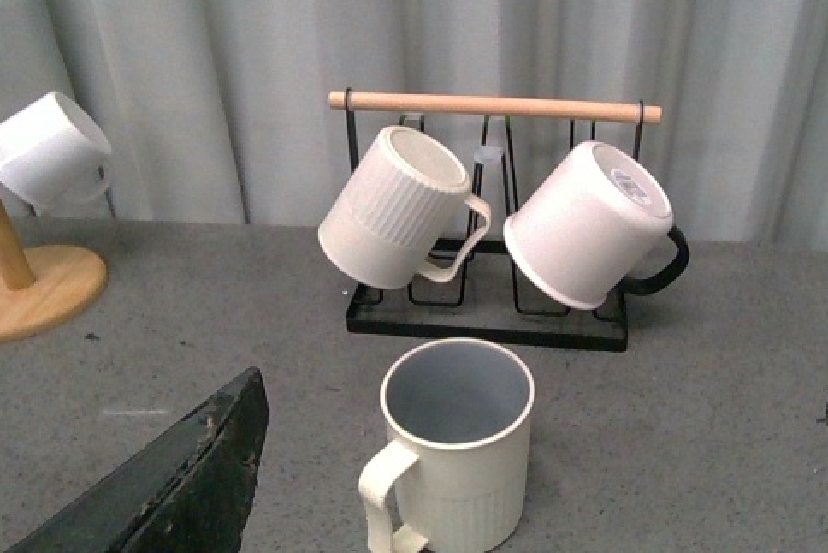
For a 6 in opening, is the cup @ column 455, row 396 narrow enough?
yes
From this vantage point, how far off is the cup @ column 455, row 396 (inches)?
About 16.5 in.
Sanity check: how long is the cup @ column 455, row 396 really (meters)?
I'd put the cup @ column 455, row 396 at 0.119 m.
